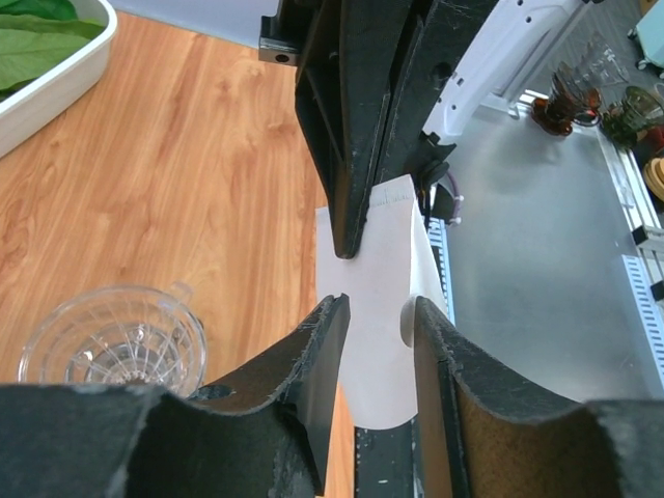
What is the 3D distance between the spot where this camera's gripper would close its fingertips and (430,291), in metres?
0.034

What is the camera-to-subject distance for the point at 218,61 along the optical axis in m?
0.694

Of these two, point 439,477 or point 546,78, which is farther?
point 546,78

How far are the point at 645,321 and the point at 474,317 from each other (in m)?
0.315

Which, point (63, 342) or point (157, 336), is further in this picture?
point (157, 336)

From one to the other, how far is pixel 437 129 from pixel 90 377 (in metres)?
0.402

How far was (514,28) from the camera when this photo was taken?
1.405 ft

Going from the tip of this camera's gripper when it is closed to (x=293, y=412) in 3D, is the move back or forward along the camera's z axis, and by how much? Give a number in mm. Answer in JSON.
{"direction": "back", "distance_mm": 80}

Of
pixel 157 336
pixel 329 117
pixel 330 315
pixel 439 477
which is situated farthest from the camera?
pixel 157 336

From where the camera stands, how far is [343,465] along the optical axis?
45.8cm

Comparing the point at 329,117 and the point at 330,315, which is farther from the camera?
the point at 329,117

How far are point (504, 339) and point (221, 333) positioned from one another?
1.170 feet

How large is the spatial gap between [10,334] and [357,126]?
440mm

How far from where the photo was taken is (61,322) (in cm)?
30.6

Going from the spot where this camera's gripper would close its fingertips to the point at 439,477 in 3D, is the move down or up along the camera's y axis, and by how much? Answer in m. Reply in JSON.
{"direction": "down", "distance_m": 0.024}

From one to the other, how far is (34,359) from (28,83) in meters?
0.383

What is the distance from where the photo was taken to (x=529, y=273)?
2.103ft

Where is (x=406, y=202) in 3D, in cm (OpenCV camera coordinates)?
(2.9, -1.8, 17.0)

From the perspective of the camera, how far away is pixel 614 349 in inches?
24.10

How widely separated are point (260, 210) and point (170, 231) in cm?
11.0

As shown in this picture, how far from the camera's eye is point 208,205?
0.569 metres

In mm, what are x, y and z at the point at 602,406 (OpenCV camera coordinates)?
(20, 12, 31)

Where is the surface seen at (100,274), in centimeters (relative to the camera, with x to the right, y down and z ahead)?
(-24.1, 2.7, 49.6)

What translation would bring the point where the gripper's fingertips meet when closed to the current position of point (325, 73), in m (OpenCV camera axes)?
(-0.017, -0.089, 0.033)

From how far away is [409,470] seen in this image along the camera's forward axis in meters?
0.465

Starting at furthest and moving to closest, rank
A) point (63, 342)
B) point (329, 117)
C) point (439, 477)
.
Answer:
1. point (63, 342)
2. point (329, 117)
3. point (439, 477)

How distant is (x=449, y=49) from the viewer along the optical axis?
149mm
